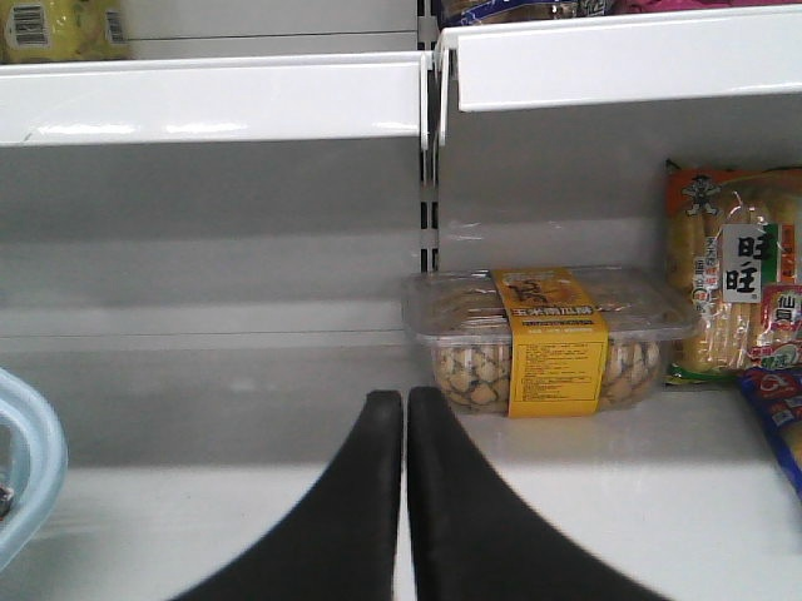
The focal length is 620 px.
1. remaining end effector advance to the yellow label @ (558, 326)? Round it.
Approx. 34 centimetres
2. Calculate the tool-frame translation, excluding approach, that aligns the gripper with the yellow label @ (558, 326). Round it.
Right 13 centimetres; down 14 centimetres
